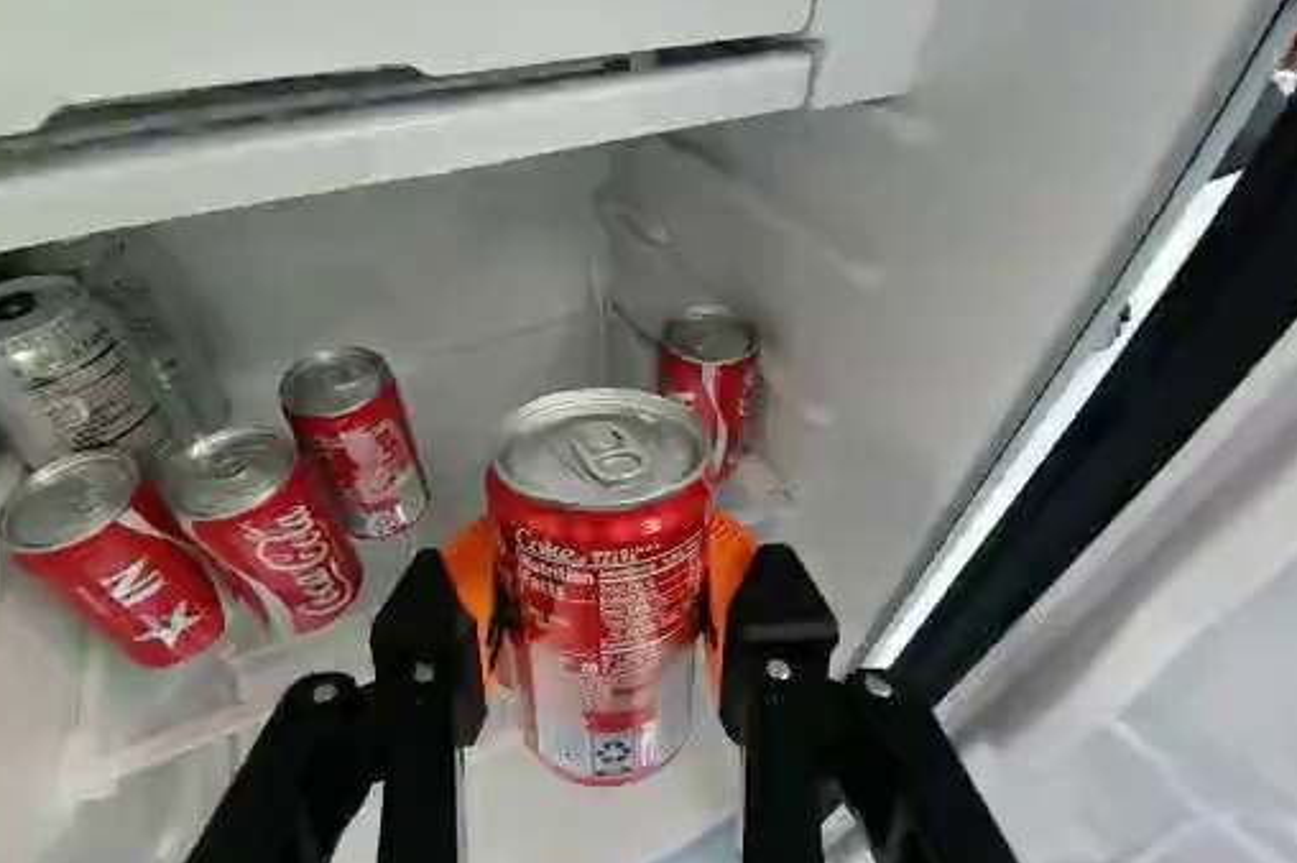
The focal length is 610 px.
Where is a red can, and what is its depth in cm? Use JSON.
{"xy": [353, 440], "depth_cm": 29.6}
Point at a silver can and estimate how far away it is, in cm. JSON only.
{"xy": [57, 366], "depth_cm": 25.5}
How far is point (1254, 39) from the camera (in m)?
0.140
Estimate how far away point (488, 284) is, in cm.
50.6
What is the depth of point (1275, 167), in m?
0.148
